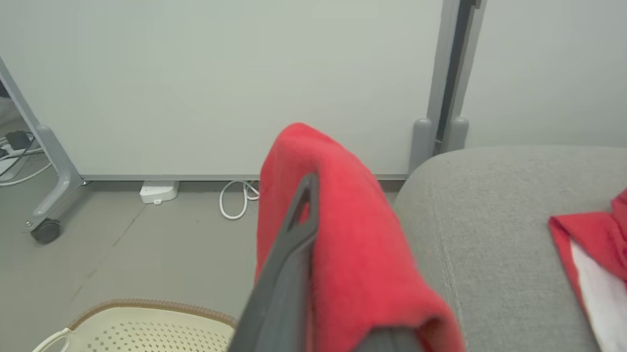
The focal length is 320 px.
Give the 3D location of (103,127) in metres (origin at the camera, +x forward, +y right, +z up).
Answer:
(0.804, -0.525, 0.121)

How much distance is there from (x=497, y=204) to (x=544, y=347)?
0.486ft

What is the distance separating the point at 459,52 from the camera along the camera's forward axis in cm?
60.5

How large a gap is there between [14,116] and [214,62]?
1.324 metres

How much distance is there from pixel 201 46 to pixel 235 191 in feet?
1.363

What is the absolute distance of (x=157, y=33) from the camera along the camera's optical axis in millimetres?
642

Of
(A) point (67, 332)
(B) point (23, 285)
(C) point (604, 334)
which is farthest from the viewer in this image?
(B) point (23, 285)

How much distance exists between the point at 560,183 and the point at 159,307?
559 mm

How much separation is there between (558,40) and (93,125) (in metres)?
1.047

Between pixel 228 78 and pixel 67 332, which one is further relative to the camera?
pixel 228 78

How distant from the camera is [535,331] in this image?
0.222m

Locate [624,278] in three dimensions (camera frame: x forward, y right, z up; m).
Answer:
(0.224, 0.237, -0.079)

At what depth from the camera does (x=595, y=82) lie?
59.8cm

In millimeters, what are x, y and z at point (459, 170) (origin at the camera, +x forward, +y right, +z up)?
(390, 182, 7)

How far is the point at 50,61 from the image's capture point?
702mm

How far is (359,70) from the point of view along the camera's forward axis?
0.646m

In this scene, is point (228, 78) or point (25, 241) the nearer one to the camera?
point (228, 78)

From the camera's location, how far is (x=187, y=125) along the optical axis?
77.5 centimetres

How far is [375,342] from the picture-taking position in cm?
5.7

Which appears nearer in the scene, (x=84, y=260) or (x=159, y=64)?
(x=159, y=64)

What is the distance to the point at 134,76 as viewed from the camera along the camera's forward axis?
27.83 inches

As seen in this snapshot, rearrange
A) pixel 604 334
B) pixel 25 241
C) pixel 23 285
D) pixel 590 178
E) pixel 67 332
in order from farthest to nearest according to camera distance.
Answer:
pixel 25 241 > pixel 23 285 > pixel 67 332 > pixel 590 178 > pixel 604 334

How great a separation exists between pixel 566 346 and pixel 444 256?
11.5 centimetres
